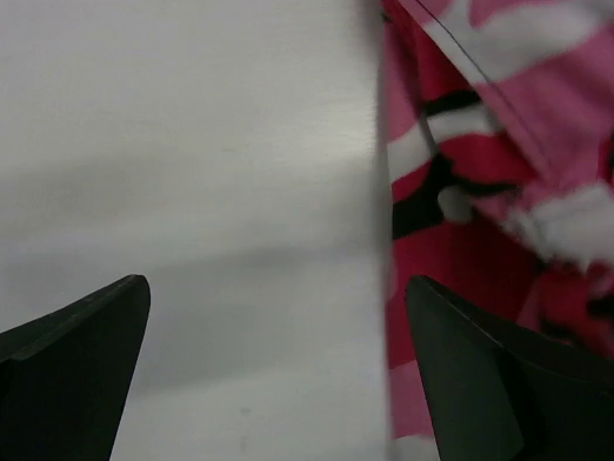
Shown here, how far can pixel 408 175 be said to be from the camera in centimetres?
25.1

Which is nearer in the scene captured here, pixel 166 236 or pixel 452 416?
pixel 452 416

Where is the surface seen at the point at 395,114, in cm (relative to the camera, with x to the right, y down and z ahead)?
(4.8, -6.4, 25.2)

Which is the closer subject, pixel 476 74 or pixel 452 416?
pixel 452 416

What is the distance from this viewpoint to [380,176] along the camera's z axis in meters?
0.26

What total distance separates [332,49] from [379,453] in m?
0.24

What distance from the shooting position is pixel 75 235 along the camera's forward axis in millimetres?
243

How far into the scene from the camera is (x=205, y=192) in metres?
0.25

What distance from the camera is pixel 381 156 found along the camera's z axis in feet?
0.85

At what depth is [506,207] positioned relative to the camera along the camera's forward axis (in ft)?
0.74

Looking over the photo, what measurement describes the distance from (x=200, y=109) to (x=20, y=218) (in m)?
0.11

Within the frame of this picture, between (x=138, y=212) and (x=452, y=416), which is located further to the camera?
(x=138, y=212)

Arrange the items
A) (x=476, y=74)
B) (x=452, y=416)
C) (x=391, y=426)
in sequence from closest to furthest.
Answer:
(x=452, y=416) < (x=476, y=74) < (x=391, y=426)

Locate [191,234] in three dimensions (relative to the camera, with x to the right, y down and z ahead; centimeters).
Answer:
(-6.4, 0.2, 25.0)

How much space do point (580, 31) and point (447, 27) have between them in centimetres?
5.8

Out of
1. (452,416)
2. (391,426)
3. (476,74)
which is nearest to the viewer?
(452,416)

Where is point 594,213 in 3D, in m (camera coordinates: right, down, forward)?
(0.133, -0.008, 0.213)

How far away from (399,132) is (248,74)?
0.287 feet

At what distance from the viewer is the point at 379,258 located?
266 mm

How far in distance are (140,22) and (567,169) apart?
22.6cm

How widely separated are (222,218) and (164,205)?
0.107ft

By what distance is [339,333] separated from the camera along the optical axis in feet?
0.88

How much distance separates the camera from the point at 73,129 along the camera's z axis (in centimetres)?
23.7
